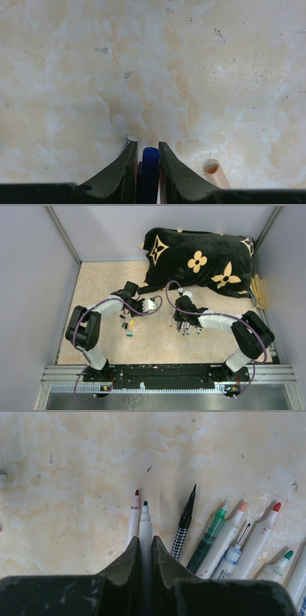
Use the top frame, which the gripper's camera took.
Distance from the fingertips to the peach cap located at (215,172): 6cm.
Right now, the blue pen cap located at (149,172) is 4cm from the gripper tips.
